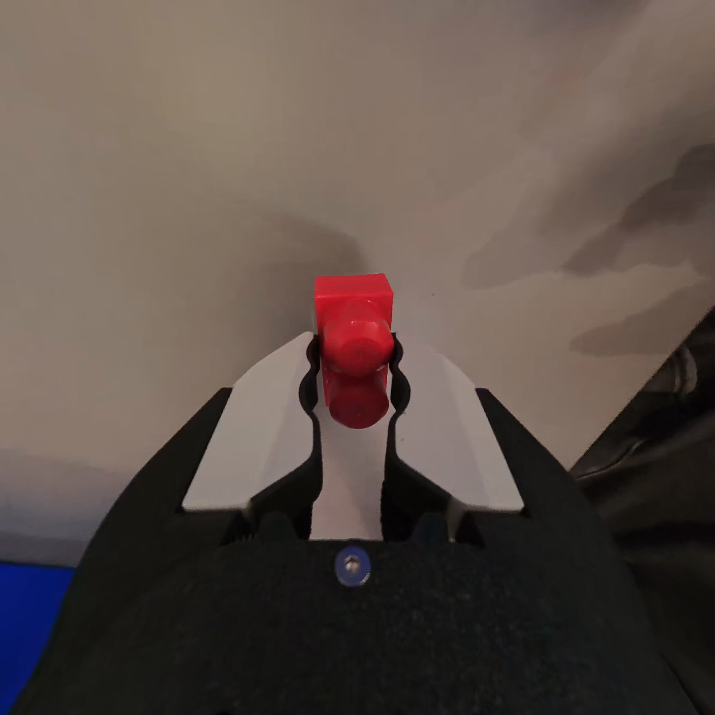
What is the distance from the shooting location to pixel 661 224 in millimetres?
173

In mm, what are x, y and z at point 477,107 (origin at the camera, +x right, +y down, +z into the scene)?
(55, -115, 137)

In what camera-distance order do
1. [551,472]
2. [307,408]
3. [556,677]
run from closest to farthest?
[556,677] → [551,472] → [307,408]

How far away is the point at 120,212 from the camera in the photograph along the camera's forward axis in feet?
0.434

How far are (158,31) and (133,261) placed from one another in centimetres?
8.8

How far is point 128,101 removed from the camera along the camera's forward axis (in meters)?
0.119

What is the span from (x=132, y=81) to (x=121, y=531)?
0.158 m

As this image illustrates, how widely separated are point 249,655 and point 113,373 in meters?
0.168

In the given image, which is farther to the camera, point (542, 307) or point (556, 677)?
point (542, 307)

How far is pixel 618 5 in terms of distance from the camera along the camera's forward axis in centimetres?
13.1

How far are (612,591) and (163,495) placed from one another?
0.278 ft

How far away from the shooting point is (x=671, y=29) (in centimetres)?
13.7

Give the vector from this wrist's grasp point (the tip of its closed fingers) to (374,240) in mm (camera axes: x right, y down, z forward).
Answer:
(10, -50, 10)

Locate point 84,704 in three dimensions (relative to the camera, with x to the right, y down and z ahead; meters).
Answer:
(-0.033, 0.042, 0.036)

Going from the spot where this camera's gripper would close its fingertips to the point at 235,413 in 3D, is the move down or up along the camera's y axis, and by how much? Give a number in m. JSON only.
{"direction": "down", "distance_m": 0.025}

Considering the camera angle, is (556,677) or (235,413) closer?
(556,677)

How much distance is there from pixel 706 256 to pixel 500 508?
0.243 meters

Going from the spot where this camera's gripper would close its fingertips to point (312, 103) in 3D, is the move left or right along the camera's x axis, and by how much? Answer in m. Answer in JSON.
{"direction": "left", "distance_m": 0.018}

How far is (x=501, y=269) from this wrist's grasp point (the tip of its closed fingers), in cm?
9.5

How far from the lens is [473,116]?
139mm

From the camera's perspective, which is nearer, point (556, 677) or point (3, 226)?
point (556, 677)

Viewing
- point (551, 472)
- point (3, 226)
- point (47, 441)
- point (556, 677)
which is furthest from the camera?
point (47, 441)

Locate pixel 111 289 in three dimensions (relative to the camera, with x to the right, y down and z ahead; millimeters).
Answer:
(-117, -32, 144)

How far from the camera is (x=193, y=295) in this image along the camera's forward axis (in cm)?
15.0

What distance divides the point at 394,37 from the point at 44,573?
14.00 inches

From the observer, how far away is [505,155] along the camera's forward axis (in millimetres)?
147

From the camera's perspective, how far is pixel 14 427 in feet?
0.530
